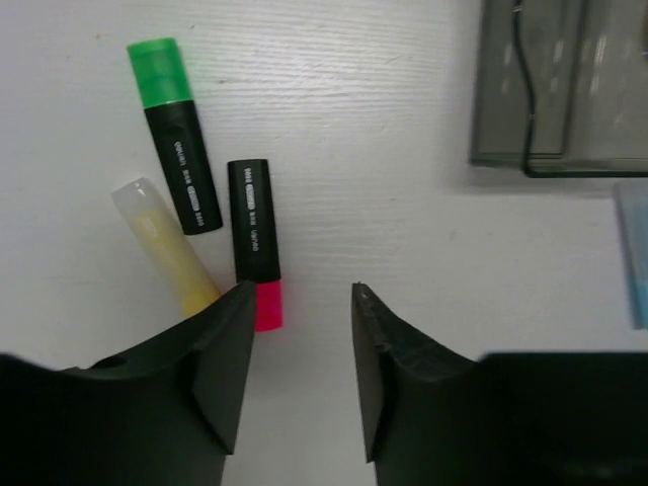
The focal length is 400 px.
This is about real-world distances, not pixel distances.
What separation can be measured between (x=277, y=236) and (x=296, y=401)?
12.0 cm

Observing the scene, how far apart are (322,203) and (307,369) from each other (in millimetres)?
116

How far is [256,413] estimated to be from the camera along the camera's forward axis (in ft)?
0.915

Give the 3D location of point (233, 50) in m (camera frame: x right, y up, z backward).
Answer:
(-0.047, 0.111, -0.223)

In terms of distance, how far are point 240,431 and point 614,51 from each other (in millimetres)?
353

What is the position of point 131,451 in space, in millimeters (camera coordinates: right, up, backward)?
(-27, -30, -58)

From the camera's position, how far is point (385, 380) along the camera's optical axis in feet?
0.243

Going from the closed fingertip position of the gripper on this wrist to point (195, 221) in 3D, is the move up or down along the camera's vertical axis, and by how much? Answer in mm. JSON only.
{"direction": "up", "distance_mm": 32}

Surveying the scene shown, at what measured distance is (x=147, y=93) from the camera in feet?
0.689

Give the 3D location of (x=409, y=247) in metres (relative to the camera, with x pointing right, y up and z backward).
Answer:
(0.062, 0.000, -0.263)

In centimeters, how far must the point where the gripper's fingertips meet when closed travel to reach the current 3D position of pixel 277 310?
10.2

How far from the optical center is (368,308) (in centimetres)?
11.3

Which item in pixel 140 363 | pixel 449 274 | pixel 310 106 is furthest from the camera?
pixel 449 274

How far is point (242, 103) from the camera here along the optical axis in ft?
0.755

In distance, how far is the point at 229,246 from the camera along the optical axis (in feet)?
0.817

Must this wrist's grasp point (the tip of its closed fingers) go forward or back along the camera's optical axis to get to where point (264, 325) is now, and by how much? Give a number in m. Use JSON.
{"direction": "forward", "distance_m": 0.098}

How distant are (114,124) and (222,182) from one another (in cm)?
6.8

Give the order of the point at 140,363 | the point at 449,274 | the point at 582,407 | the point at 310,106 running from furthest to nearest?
the point at 449,274, the point at 310,106, the point at 140,363, the point at 582,407

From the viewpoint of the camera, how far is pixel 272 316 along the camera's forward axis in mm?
246

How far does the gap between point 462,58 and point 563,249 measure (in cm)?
15.0

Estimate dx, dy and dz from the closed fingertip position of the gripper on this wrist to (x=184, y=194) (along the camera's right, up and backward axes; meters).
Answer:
(-0.070, 0.046, -0.077)

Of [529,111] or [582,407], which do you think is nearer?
[582,407]

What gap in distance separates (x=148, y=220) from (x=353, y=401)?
0.612 feet

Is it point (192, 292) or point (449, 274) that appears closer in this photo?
point (192, 292)

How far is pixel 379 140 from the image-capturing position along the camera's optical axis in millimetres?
244

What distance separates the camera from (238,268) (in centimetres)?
24.1

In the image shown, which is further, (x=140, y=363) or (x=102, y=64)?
(x=102, y=64)
